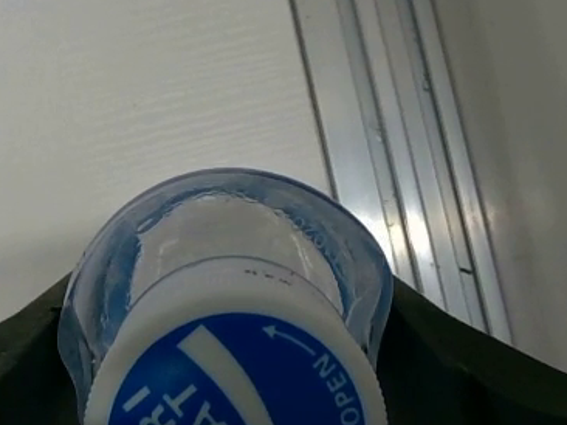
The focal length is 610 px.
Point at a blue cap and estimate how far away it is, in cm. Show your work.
Pixel: (236, 419)
Edge pixels: (87, 409), (383, 409)
Span in the image = 383 - 87 = 296 px
Actual span ≈ 3.7 cm
Distance from the camera = focal length · actual span / span in the image = 610 · 3.7 / 296 = 7.6 cm
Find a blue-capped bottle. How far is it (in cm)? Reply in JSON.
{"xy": [225, 312], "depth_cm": 7.5}
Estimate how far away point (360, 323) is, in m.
0.11
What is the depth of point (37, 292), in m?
0.26
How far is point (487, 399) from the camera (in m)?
0.07
